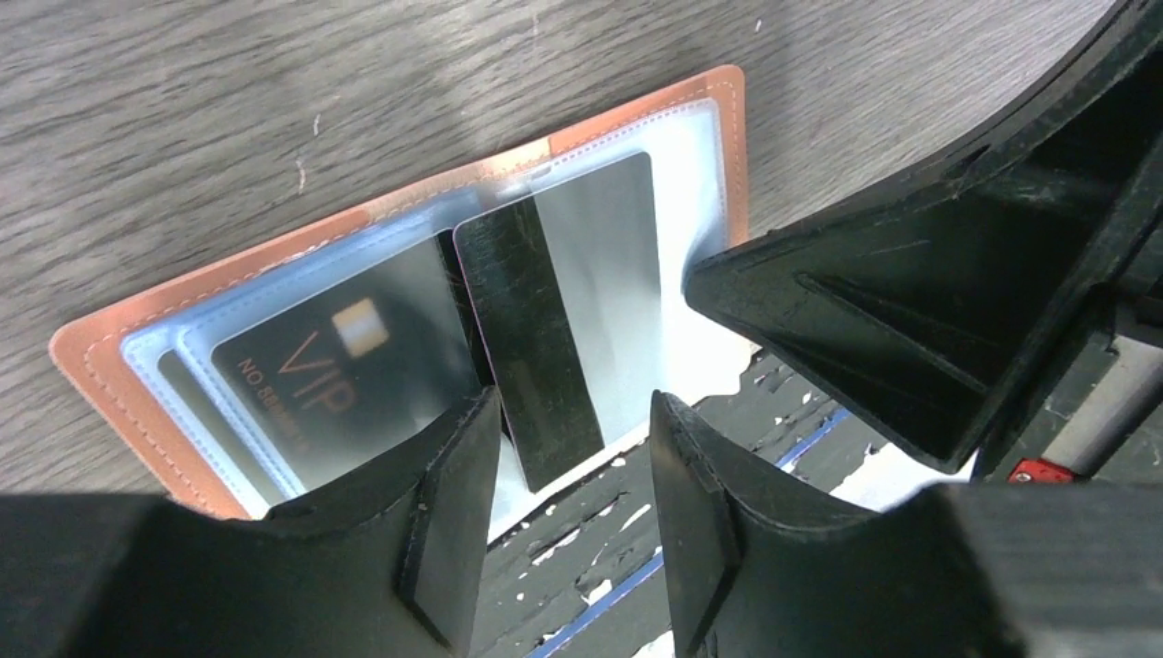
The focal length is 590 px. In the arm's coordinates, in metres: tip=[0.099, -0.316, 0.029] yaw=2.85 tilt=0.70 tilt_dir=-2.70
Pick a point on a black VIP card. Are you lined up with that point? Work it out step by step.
Black VIP card: pixel (344, 373)
Spot straight below the gripper: (539, 379)
Error right in the image: about -0.048 m
Error up in the image: about 0.015 m
Image right, in the arm's axes = (cos(yaw), sin(yaw)) = (cos(2.85), sin(2.85)) = (-0.958, 0.287)
Image up, in the arm's axes = (-sin(yaw), cos(yaw)) = (-0.287, -0.958)
Move = error right * image right + error up * image up = -0.048 * (-0.958, 0.287) + 0.015 * (-0.287, -0.958) = (0.042, -0.028) m
New position = tip + move = (0.099, -0.316) + (0.042, -0.028) = (0.141, -0.344) m
Distance to move = sqrt(0.042^2 + (-0.028)^2) = 0.050 m
Lined up (within 0.02 m)? 0.050 >= 0.02, so no
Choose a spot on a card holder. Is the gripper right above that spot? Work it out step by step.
Card holder: pixel (494, 277)
Spot straight below the gripper: (539, 379)
Error right in the image: about -0.012 m
Error up in the image: about 0.032 m
Image right, in the arm's axes = (cos(yaw), sin(yaw)) = (cos(2.85), sin(2.85)) = (-0.958, 0.287)
Image up, in the arm's axes = (-sin(yaw), cos(yaw)) = (-0.287, -0.958)
Move = error right * image right + error up * image up = -0.012 * (-0.958, 0.287) + 0.032 * (-0.287, -0.958) = (0.002, -0.034) m
New position = tip + move = (0.099, -0.316) + (0.002, -0.034) = (0.101, -0.350) m
Distance to move = sqrt(0.002^2 + (-0.034)^2) = 0.034 m
Lined up (within 0.02 m)? 0.034 >= 0.02, so no
